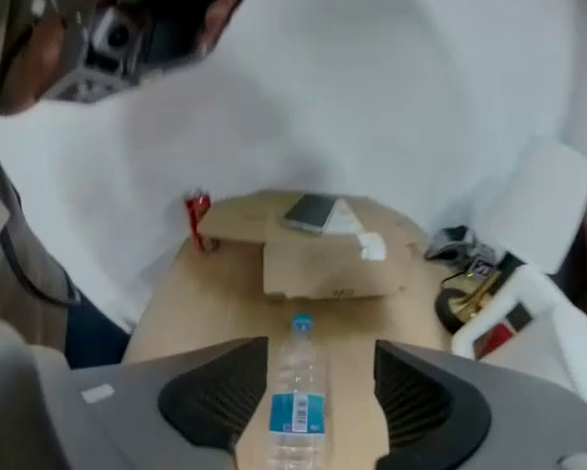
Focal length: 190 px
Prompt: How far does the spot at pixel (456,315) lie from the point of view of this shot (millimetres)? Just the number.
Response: 259

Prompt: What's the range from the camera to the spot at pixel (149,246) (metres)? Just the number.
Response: 0.466

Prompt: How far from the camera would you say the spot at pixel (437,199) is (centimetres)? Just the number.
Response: 44.0

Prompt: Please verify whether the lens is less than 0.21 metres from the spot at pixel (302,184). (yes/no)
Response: no

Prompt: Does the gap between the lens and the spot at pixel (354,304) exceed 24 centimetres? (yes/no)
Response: yes

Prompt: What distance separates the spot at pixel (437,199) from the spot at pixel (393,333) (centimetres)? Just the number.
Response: 39.9

